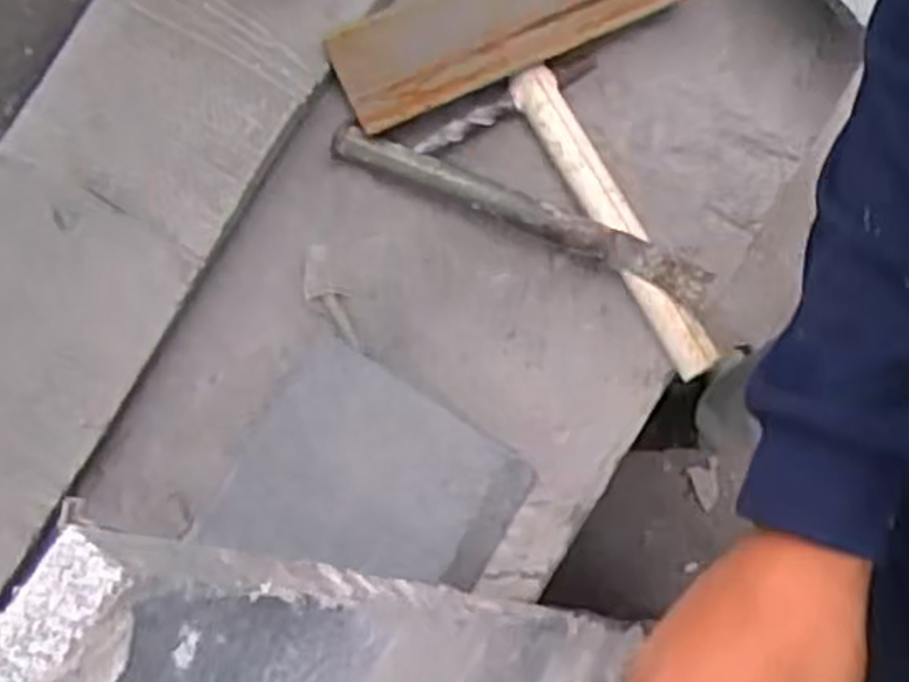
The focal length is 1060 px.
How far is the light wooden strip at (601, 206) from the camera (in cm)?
62.5
